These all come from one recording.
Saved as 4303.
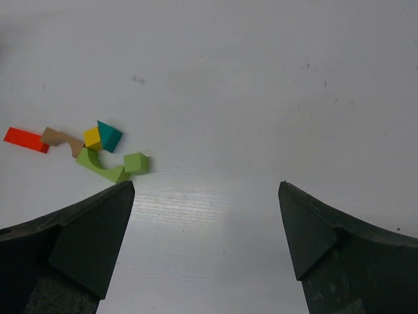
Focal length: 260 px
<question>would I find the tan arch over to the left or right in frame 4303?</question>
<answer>left</answer>
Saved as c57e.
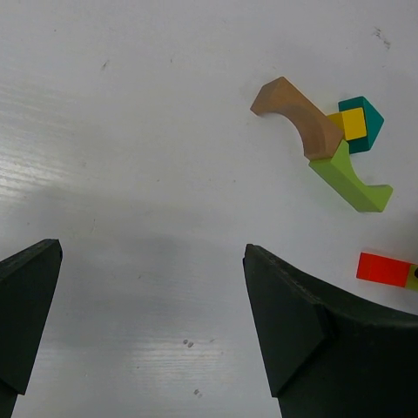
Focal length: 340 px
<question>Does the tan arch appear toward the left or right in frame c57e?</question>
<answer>right</answer>
